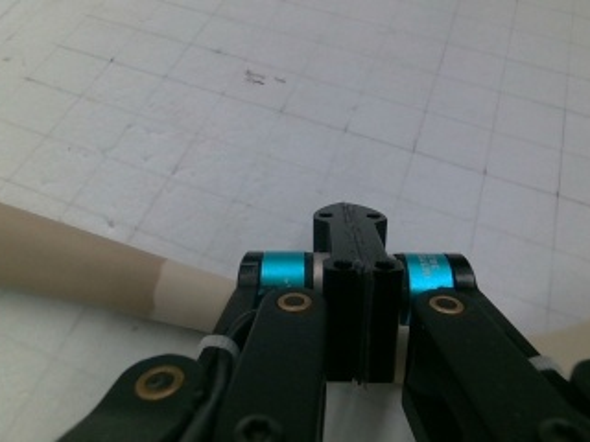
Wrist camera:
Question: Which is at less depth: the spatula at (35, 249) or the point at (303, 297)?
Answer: In this photo, of the spatula at (35, 249) and the point at (303, 297), the one closer to the camera is the point at (303, 297).

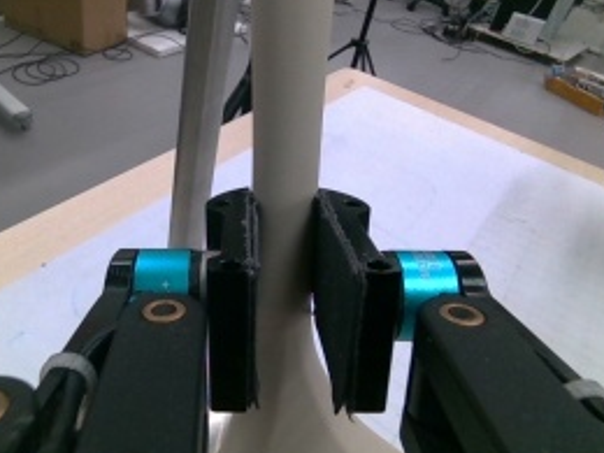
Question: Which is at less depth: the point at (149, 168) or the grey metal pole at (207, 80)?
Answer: In this photo, of the point at (149, 168) and the grey metal pole at (207, 80), the one closer to the camera is the grey metal pole at (207, 80).

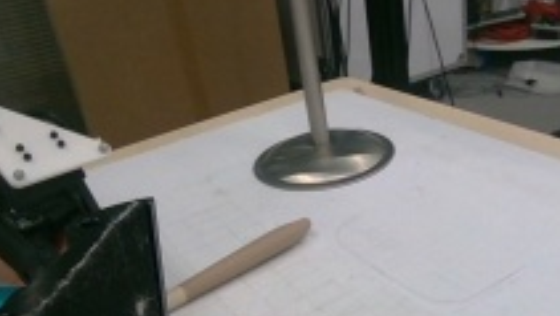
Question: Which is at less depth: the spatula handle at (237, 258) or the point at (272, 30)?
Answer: In this photo, of the spatula handle at (237, 258) and the point at (272, 30), the one closer to the camera is the spatula handle at (237, 258).

